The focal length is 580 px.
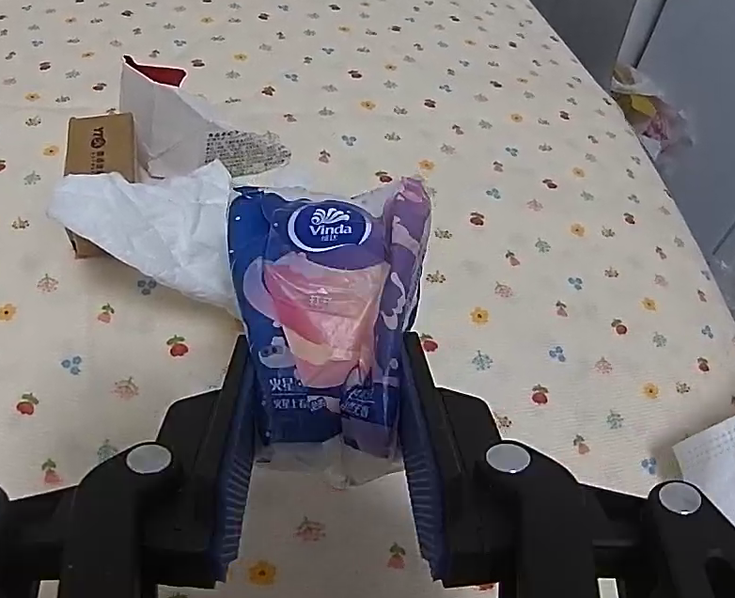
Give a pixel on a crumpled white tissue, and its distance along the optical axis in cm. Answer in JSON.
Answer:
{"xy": [147, 220], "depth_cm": 15.9}

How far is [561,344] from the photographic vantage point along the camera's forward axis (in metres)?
0.223

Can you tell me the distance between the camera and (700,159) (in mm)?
1093

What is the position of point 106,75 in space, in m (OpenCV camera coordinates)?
(-0.138, -0.115, 0.266)

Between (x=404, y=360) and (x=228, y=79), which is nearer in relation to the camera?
(x=404, y=360)

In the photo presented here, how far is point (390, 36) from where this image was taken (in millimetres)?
346

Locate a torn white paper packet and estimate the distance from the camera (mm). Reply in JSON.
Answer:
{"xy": [175, 121], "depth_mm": 204}

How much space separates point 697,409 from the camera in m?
0.215

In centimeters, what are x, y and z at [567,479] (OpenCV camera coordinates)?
(3.0, 2.8, 8.0)

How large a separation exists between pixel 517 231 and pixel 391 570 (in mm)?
159

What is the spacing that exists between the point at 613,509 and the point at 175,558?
0.209 ft

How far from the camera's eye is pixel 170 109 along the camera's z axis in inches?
7.87

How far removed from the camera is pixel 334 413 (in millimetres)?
113

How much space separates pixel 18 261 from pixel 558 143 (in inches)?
10.99

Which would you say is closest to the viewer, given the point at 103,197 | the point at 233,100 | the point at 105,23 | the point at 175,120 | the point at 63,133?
the point at 103,197

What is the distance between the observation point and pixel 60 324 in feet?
0.597

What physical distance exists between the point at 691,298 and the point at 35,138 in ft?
1.062

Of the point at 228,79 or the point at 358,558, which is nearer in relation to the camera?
the point at 358,558

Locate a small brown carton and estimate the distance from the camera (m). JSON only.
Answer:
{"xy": [101, 149], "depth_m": 0.189}

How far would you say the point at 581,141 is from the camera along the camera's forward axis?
314 millimetres
